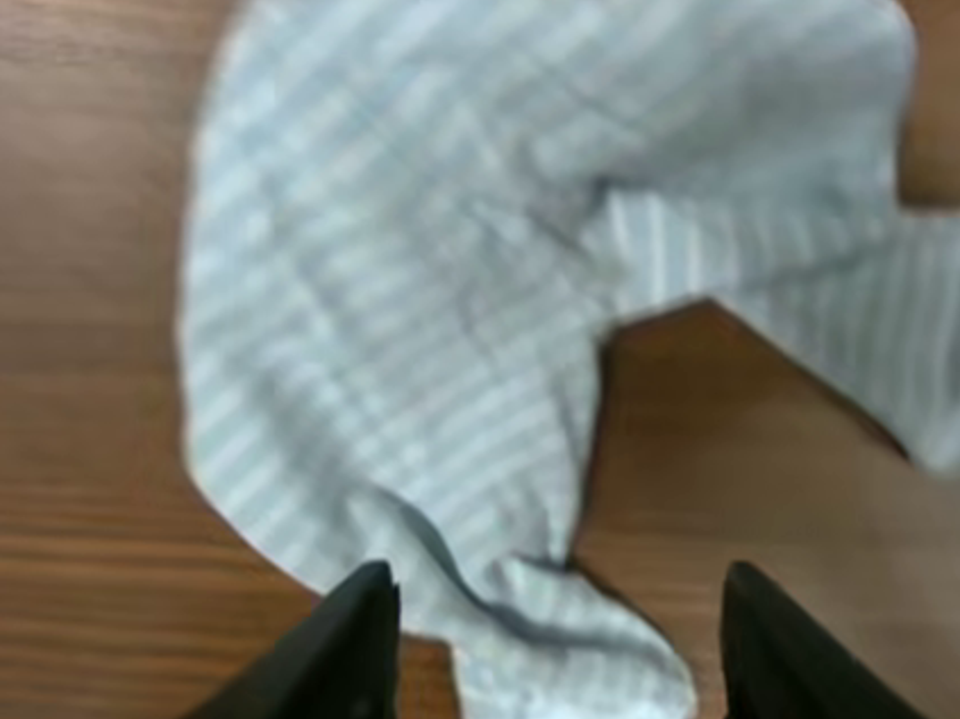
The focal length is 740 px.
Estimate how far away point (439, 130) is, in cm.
19.3
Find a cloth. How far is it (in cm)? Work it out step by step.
Pixel: (523, 157)
Edges: (237, 527), (904, 21)
Size in pixels = √((904 - 237)² + (527 - 21)²) = 837 px
Actual size ≈ 23.2 cm
Distance = focal length × actual size / size in pixels = 740 × 23.2 / 837 = 20.5 cm
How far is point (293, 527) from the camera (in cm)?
21.0
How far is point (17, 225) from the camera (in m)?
0.18
